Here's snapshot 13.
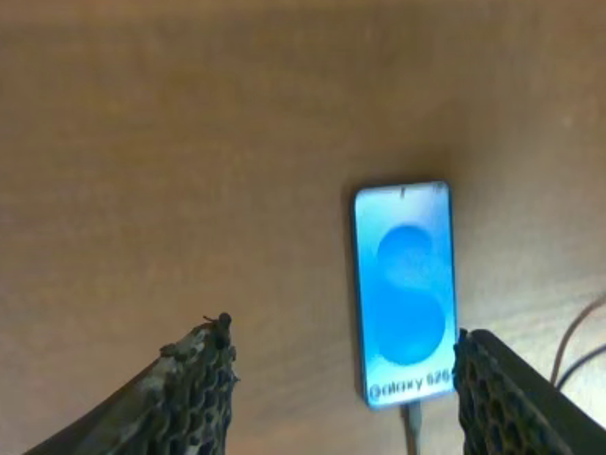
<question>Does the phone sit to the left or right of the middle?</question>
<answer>right</answer>
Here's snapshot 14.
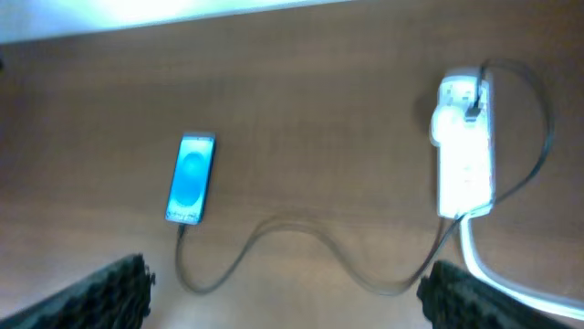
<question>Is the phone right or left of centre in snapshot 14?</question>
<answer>left</answer>
